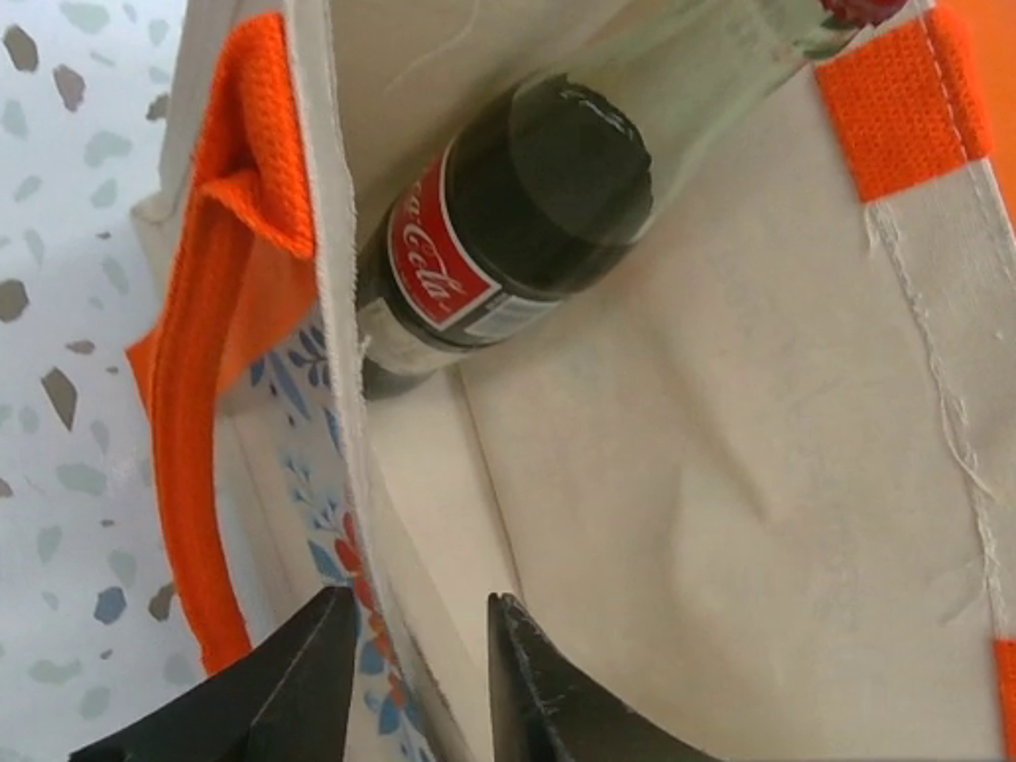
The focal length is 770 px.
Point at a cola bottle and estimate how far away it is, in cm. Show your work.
Pixel: (556, 180)
Opposite edges: (528, 79), (652, 216)
Span in pixels = √((652 − 528)² + (216 − 79)²) = 185 px
Actual span ≈ 4.9 cm
Distance = focal length × actual span ÷ span in pixels = 770 × 4.9 ÷ 185 = 20.4 cm
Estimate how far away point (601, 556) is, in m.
0.362
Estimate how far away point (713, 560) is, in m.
0.311
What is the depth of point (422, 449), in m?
0.389
